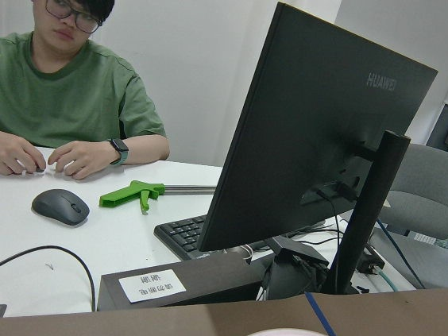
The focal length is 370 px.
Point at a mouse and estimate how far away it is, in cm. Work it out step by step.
Position in the image: (59, 204)
Edge pixels: (37, 196), (87, 215)
Apparent size = √((87 - 37)² + (215 - 196)²) = 53 px
True size ≈ 9.8 cm
Depth = focal length · true size / apparent size = 370 · 9.8 / 53 = 68.4 cm
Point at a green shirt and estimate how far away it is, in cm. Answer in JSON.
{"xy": [94, 99], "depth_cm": 103.4}
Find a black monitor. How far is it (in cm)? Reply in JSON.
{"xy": [329, 89], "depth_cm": 48.0}
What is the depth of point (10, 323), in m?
0.354
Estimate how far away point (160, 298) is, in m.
0.486
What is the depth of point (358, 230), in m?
0.604
